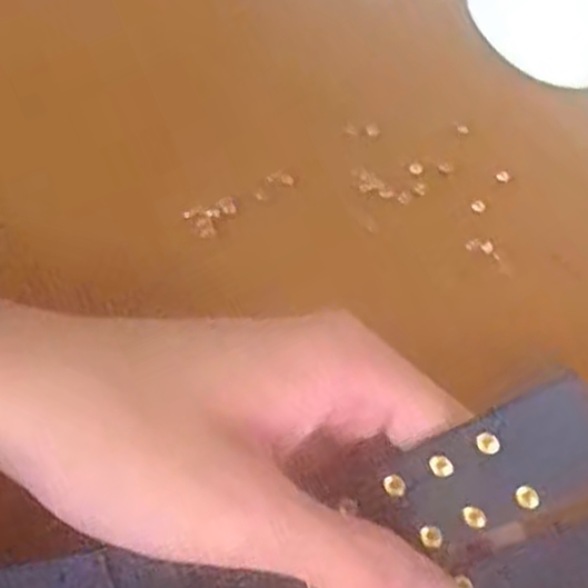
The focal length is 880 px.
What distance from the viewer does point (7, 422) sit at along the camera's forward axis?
0.671 ft

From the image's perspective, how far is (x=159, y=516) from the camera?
19.8 cm

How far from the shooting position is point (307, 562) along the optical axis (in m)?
0.200

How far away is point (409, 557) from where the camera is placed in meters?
0.211

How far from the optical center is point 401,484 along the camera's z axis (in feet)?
0.725

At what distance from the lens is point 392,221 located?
12.16 inches

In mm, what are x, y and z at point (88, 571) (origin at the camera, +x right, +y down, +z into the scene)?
(-54, 72, 237)

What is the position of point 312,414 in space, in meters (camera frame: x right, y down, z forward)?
(0.004, 0.028, 0.210)

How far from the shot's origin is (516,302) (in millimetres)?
300

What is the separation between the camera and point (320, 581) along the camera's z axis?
0.661 ft

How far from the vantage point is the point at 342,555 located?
20.2 cm

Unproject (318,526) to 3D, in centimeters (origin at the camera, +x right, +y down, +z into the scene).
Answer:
(0.5, 5.1, 20.0)
